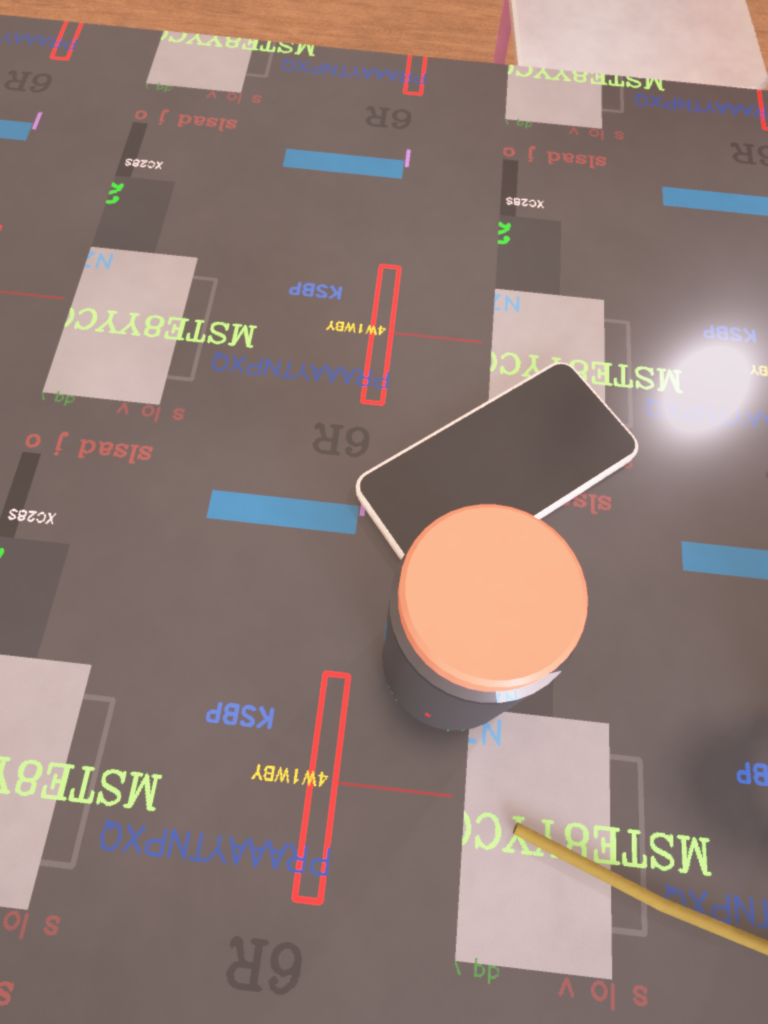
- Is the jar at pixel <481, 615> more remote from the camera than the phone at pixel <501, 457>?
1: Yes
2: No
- 2
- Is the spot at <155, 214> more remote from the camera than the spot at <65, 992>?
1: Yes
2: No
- 1
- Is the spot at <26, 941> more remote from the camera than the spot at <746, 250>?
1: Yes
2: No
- 2
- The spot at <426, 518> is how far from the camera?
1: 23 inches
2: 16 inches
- 2
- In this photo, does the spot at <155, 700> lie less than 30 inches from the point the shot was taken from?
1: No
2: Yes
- 2
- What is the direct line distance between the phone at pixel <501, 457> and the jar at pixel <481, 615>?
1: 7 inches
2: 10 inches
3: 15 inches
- 1
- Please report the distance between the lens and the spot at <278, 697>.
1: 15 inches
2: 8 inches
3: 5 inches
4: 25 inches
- 1
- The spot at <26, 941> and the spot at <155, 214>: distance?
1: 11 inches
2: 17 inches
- 2
